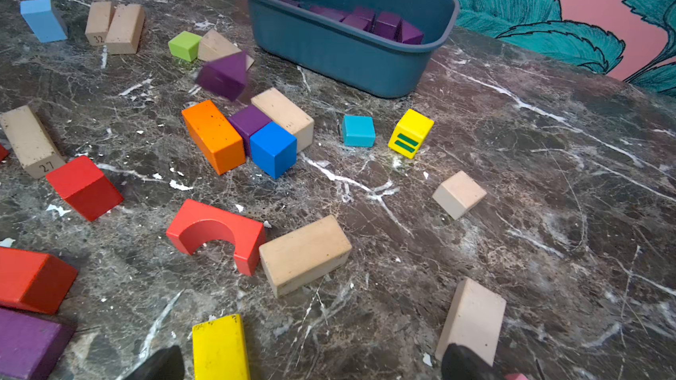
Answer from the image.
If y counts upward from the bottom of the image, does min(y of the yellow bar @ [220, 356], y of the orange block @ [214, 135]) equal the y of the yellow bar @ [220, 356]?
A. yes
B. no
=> A. yes
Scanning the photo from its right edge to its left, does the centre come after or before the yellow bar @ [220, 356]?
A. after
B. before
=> B. before
